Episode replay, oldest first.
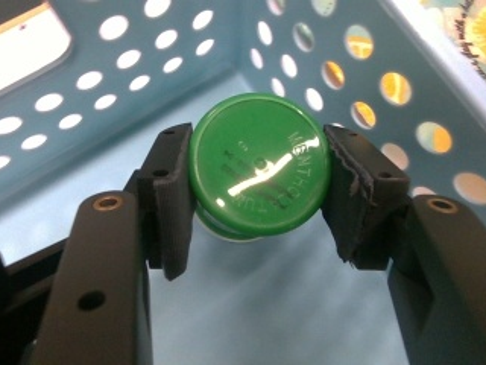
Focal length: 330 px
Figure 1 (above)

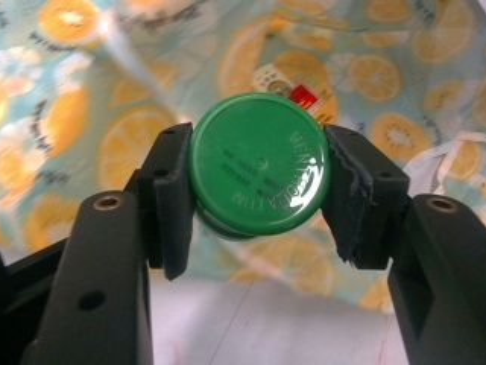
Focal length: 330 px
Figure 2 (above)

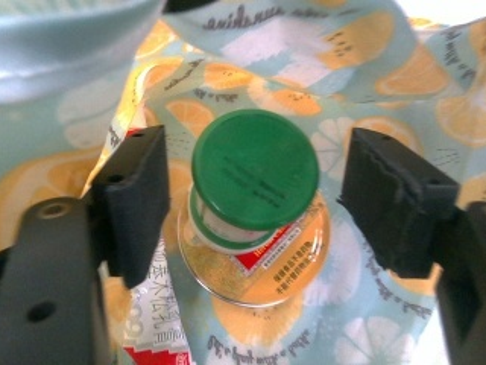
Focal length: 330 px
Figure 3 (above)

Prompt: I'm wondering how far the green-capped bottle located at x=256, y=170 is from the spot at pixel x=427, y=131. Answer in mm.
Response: ~148 mm

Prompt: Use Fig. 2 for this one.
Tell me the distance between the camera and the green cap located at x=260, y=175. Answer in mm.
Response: ~83 mm

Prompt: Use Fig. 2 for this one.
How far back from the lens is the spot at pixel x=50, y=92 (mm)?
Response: ~236 mm

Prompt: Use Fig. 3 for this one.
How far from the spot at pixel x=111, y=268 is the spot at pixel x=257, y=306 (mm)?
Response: ~81 mm

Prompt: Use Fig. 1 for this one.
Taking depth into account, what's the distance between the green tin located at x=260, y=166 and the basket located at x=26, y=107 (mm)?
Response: ~78 mm

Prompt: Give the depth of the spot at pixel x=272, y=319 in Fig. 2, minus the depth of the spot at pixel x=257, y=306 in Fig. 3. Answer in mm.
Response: 63 mm

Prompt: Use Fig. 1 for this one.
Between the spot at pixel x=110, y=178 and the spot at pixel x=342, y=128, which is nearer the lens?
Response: The spot at pixel x=342, y=128

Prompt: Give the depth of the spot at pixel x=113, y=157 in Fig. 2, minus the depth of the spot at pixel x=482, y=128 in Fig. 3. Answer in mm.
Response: 52 mm

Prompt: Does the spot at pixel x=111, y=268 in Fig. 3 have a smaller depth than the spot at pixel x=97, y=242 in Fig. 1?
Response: No

